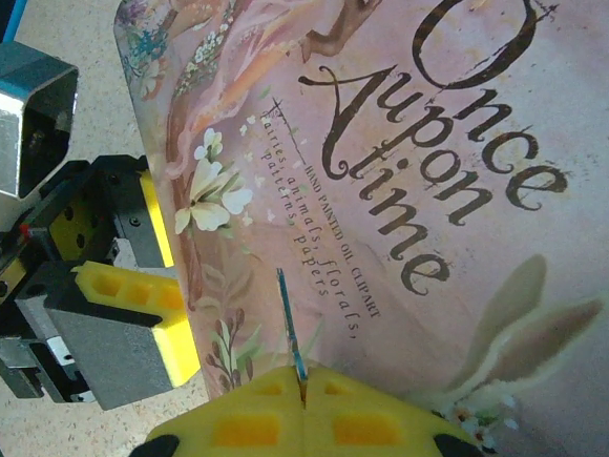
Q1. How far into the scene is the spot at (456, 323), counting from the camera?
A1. 8.6 cm

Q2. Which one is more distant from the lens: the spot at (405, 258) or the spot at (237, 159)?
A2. the spot at (237, 159)

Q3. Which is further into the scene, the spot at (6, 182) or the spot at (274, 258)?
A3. the spot at (6, 182)

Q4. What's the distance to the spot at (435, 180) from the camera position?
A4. 9.4 cm

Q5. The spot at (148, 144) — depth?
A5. 15.9 cm

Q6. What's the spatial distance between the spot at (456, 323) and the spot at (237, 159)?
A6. 8.1 cm

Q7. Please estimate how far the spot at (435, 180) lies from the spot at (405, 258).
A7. 1.9 cm

